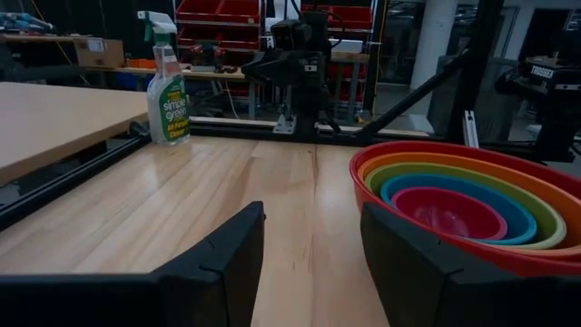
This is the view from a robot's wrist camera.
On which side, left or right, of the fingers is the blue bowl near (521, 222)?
right
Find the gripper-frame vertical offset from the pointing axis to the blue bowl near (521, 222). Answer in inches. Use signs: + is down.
4.3
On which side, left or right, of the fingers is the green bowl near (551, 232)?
right
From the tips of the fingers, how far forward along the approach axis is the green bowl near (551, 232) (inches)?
6.0
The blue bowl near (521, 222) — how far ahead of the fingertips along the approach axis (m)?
0.179
